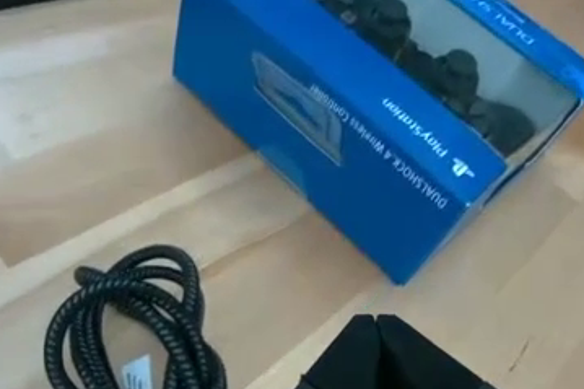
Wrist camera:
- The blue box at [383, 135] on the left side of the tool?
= No
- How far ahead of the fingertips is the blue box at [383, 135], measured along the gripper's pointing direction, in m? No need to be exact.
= 0.13
